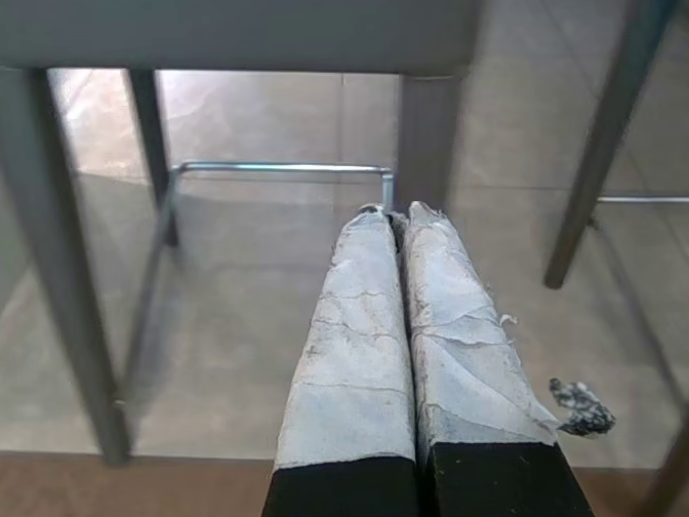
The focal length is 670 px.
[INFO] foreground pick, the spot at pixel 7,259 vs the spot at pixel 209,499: spot at pixel 209,499
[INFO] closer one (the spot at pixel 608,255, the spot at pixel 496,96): spot at pixel 608,255
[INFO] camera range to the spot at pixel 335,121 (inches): 56.8
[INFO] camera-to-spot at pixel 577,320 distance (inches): 40.1
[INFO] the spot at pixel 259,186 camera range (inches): 49.7
